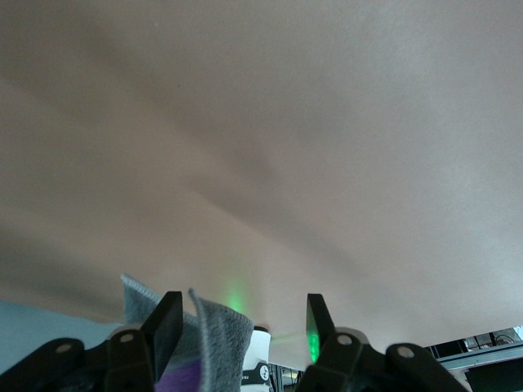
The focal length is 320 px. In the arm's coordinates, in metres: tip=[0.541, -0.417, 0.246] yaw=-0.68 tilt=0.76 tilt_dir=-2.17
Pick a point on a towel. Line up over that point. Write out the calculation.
Towel: at (221, 335)
Going straight down, the gripper lands at: (234, 80)
Gap right in the image ≈ -0.014 m
Gap up in the image ≈ -0.021 m
Image right, in the arm's axes = (cos(yaw), sin(yaw)) = (cos(-0.68), sin(-0.68)) = (0.778, -0.629)
Image up, in the arm's axes = (-sin(yaw), cos(yaw)) = (0.629, 0.778)
Move = gap right × image right + gap up × image up = -0.014 × (0.778, -0.629) + (-0.021) × (0.629, 0.778) = (-0.024, -0.008) m
Target = tip + move = (0.541, -0.417) + (-0.024, -0.008) = (0.517, -0.425) m
Distance to move = √((-0.024)² + (-0.008)²) = 0.025 m
Lined up before the move (within 0.02 m)? 0.025 ≥ 0.02, so no
